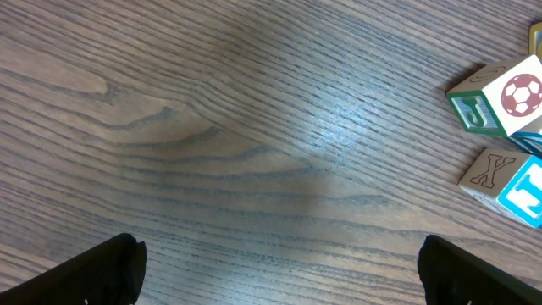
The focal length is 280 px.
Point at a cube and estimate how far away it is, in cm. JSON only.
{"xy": [495, 100], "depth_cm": 13.7}
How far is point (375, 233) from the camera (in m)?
0.177
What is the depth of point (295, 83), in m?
0.164
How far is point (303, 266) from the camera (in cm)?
18.0
